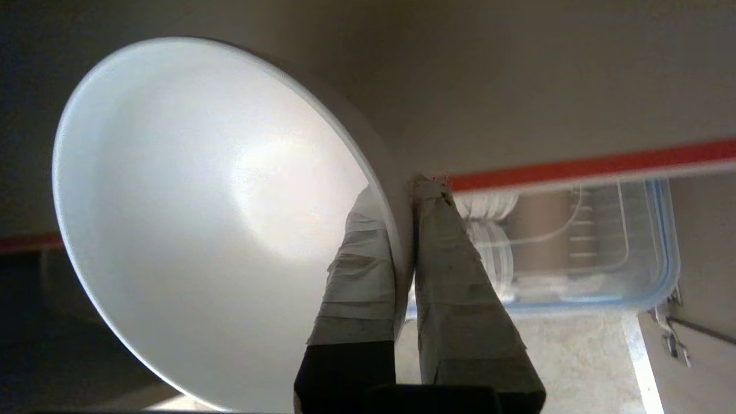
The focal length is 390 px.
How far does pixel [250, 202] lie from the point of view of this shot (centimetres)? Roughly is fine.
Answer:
Pixel [250, 202] sits about 16 centimetres away.
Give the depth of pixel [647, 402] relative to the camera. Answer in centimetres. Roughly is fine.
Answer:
Roughly 54 centimetres from the viewpoint.
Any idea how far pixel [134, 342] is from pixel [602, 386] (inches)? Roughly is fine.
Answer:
roughly 25 inches
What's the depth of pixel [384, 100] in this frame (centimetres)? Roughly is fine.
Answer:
20 centimetres.
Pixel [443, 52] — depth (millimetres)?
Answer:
195 millimetres from the camera.
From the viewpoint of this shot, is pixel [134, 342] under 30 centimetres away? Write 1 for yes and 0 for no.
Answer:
1
